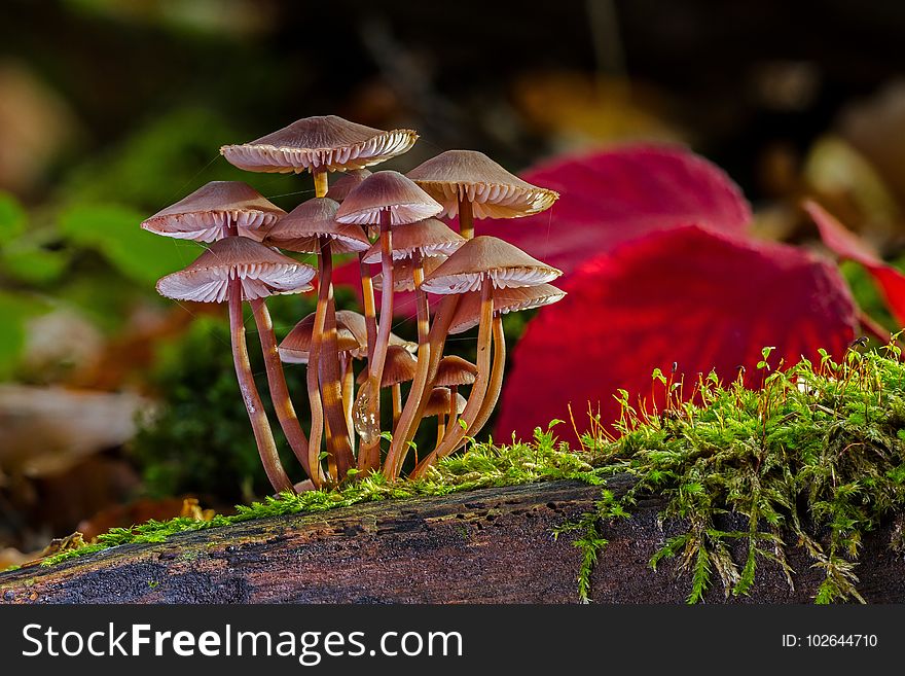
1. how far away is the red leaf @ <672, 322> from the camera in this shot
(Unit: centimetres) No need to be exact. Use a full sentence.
In this image, the depth of the red leaf @ <672, 322> is roughly 30 centimetres.
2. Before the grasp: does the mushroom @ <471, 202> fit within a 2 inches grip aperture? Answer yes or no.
yes
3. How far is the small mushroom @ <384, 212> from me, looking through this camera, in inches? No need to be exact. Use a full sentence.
The distance between the lens and the small mushroom @ <384, 212> is 10 inches.
